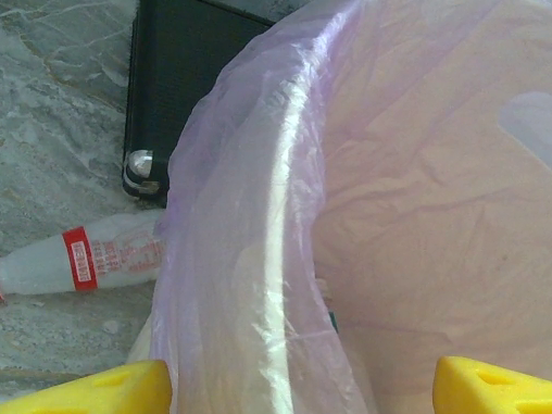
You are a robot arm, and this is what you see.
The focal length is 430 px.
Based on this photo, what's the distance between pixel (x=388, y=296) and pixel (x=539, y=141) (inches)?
about 6.4 inches
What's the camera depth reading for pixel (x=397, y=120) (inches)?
about 8.3 inches
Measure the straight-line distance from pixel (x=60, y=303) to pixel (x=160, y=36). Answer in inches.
about 9.3 inches
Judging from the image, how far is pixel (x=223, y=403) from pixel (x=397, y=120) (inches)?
about 6.9 inches
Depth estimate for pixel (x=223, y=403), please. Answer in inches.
about 2.7 inches
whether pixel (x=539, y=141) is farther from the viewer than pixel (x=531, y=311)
no
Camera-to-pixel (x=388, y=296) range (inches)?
about 13.1 inches
